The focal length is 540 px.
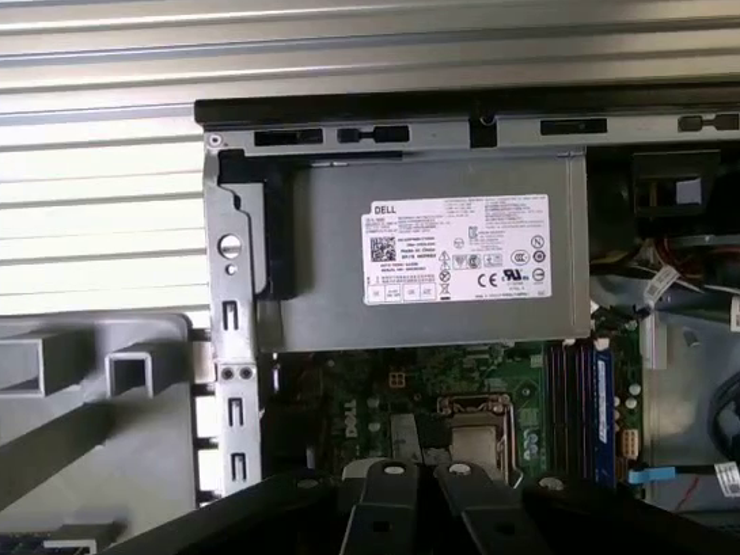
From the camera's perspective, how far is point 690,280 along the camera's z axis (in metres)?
0.344

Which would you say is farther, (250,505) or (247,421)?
(247,421)

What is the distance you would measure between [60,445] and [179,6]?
0.983ft

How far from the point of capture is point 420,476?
12.2cm

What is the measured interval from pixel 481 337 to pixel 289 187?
0.329 feet

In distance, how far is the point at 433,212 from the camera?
0.221m

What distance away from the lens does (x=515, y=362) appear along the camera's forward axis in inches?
14.45

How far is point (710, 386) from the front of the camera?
38.3 centimetres

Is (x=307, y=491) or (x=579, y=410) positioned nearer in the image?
(x=307, y=491)

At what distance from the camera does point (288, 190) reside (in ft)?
0.724

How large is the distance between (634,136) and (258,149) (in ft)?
0.487

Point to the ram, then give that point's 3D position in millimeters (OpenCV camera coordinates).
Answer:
(21, 548), at (-240, 187, 364)

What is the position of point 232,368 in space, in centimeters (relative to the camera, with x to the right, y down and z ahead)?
(-5.3, 3.5, 20.8)

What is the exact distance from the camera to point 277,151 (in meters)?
0.211

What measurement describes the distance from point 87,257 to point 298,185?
0.232 meters

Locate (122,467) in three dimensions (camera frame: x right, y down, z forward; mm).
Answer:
(-175, 135, 376)

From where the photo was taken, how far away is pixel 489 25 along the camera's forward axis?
1.210 ft

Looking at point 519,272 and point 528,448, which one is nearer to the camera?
point 519,272
